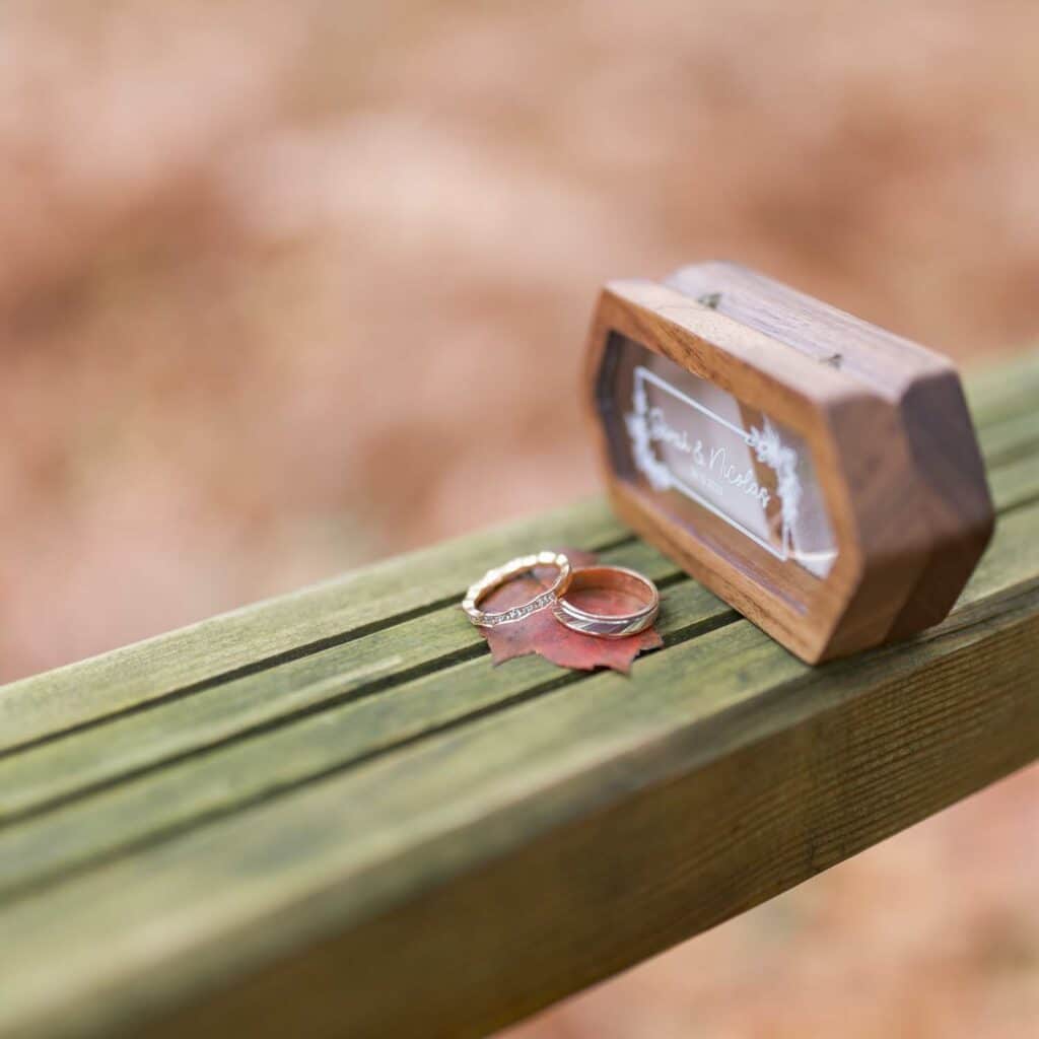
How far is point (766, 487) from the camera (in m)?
0.550
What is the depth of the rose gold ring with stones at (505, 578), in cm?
58.0
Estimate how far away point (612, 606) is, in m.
0.562
